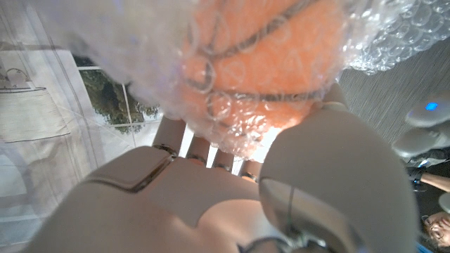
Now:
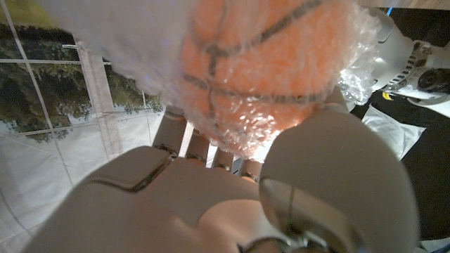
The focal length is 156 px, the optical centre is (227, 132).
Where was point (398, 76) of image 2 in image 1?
out of view
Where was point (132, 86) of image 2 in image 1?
hidden
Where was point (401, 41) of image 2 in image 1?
out of view
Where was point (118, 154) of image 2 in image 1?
hidden
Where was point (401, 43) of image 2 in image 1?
out of view
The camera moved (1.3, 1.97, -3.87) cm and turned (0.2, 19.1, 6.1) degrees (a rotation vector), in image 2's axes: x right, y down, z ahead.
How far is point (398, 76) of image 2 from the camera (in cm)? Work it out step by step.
Match in image 1: out of view, so can't triangulate
Depth by eye ≈ 19.5 cm
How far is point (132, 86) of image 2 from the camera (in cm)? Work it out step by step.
Match in image 1: hidden, so can't triangulate
Depth by eye ≈ 40.7 cm
